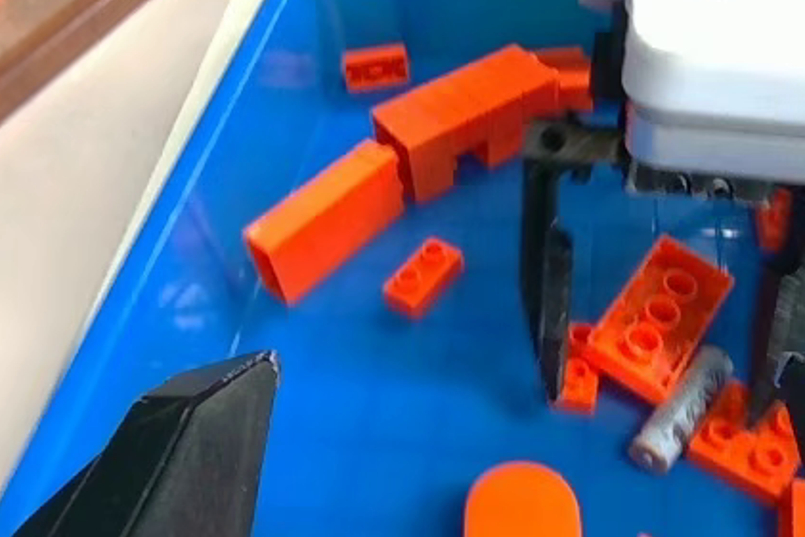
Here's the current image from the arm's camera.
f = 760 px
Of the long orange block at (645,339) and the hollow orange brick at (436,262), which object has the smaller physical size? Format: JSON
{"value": "hollow orange brick"}
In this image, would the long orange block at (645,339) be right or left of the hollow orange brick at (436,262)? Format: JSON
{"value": "right"}
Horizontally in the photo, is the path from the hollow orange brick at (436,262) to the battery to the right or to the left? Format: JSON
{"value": "right"}
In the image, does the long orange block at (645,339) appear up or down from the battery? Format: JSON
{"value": "up"}
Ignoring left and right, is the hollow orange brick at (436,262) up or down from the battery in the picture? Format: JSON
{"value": "up"}
